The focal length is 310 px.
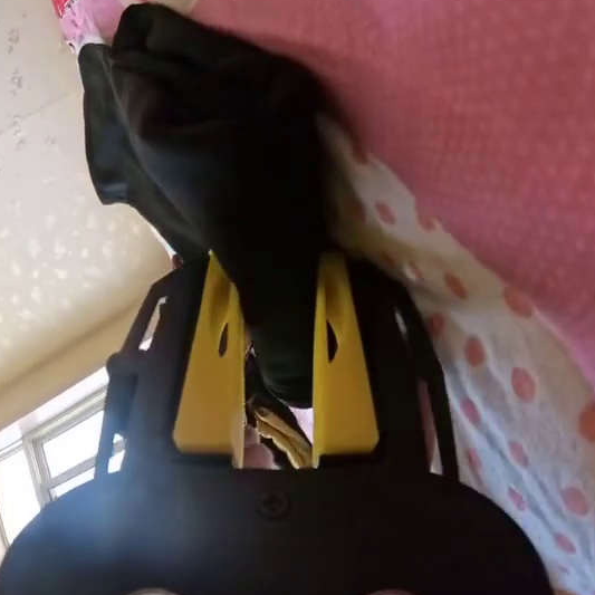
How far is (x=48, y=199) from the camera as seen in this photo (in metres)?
0.991

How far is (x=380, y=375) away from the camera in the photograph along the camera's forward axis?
0.077 m

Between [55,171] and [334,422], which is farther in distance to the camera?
[55,171]

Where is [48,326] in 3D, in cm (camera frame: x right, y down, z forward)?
(-138.3, 20.3, 140.6)

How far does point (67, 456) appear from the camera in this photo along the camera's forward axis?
142.6 cm

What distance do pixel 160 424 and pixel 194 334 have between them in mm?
27

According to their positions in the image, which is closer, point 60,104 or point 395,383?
point 395,383

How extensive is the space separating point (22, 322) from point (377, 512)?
75.95 inches

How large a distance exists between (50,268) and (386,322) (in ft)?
5.430

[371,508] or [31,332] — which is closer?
[371,508]

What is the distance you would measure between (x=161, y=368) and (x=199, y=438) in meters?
0.021

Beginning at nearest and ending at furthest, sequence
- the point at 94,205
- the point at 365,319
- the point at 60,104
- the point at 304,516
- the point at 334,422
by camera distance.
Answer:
1. the point at 304,516
2. the point at 334,422
3. the point at 365,319
4. the point at 60,104
5. the point at 94,205

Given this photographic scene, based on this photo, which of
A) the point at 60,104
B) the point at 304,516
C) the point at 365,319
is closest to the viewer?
the point at 304,516

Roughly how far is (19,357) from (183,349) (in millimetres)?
2109

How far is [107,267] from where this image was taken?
4.685ft

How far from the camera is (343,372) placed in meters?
0.077

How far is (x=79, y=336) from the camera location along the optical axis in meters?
1.606

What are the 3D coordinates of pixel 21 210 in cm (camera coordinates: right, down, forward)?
(-114.1, -33.0, 93.9)

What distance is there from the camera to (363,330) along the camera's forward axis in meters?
0.087

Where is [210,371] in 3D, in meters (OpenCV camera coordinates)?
(-0.021, 0.019, 0.075)

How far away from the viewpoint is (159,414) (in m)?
0.064

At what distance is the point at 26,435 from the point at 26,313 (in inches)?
34.18

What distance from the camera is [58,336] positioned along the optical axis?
4.910 ft
